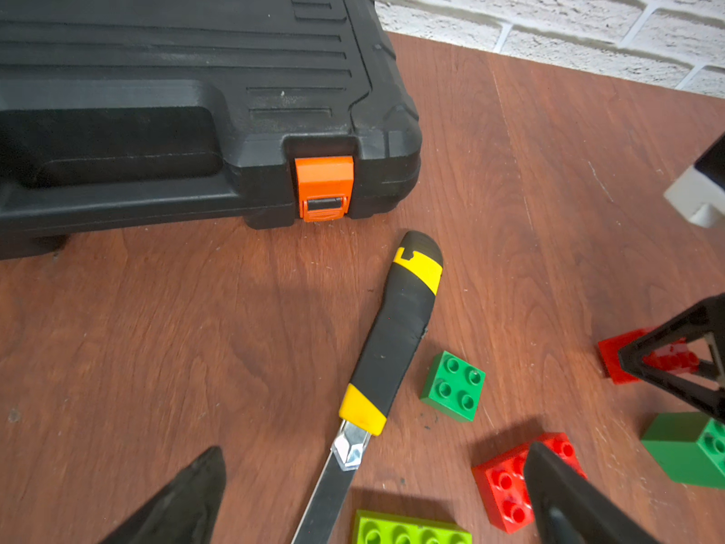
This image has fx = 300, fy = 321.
- the surface at (379, 329) z-depth: 8.1in
- the surface at (426, 371) distance to camera: 8.4in
- straight-line distance the surface at (426, 371) to the surface at (652, 211): 12.2in
- greater camera distance (the surface at (652, 211), the surface at (103, 159)): The surface at (652, 211)
